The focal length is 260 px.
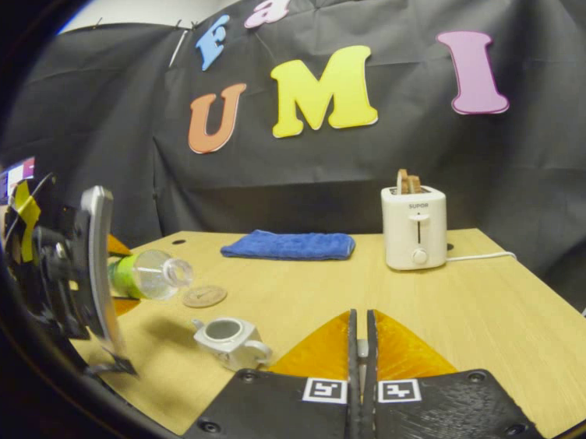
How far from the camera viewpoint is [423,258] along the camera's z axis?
416mm

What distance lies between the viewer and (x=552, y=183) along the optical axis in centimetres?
36.8

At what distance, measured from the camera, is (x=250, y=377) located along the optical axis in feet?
0.246

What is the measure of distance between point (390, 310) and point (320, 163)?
0.529 meters

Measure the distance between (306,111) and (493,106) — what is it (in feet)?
1.809

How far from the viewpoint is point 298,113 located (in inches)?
28.74

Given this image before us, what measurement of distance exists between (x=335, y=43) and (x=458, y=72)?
0.417 metres

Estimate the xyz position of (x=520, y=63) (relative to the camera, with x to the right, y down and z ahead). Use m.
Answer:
(0.561, -0.489, 0.314)

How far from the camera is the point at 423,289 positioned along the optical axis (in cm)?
36.1

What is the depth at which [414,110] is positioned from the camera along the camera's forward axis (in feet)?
1.764

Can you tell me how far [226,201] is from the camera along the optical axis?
36.39 inches

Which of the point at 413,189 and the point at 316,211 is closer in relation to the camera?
the point at 413,189

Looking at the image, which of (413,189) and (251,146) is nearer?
(413,189)

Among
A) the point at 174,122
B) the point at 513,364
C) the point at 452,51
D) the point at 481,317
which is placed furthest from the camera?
the point at 174,122

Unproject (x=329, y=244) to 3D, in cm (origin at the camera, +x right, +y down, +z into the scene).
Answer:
(9.1, 7.2, 63.0)

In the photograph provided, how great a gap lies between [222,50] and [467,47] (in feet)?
3.342

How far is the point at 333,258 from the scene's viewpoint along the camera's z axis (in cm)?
57.9

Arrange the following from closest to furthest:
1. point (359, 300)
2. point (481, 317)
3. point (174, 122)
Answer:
point (481, 317) < point (359, 300) < point (174, 122)

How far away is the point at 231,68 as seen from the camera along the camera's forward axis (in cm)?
85.0

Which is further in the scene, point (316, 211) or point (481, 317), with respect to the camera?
point (316, 211)

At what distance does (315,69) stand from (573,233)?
98.6 cm

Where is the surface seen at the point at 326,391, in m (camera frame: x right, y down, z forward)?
(0.005, 0.067, 0.066)

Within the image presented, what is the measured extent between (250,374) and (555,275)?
2.676 feet
